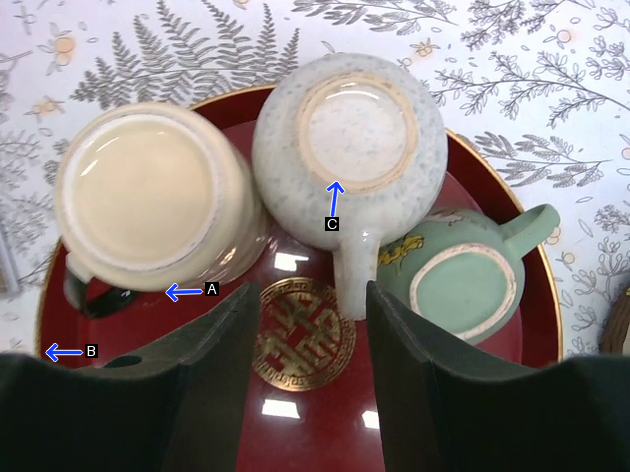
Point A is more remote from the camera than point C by 83mm.
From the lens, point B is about 223mm away.
